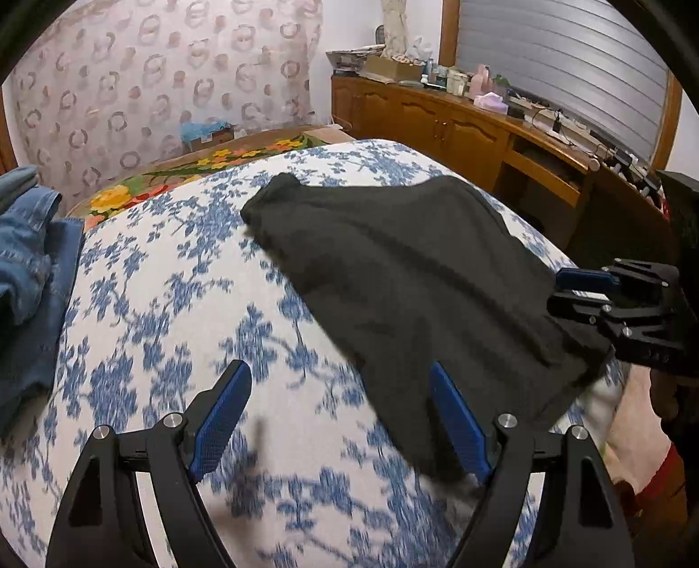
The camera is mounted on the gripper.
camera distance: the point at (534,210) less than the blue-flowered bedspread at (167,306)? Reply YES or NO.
NO.
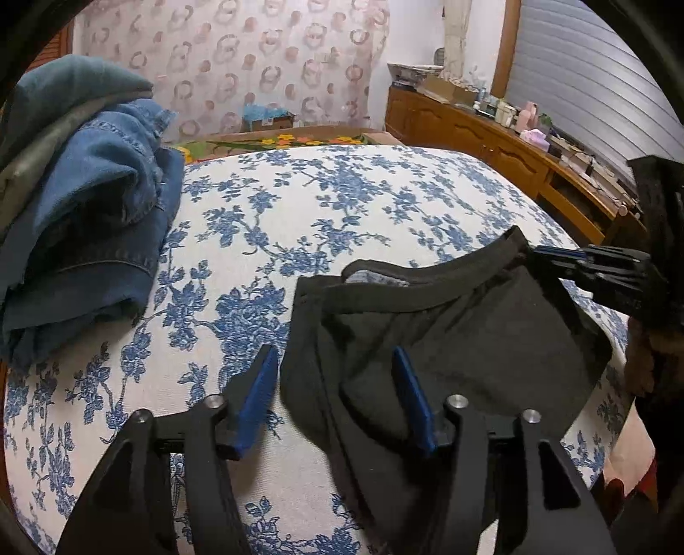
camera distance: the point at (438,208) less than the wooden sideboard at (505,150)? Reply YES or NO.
YES.
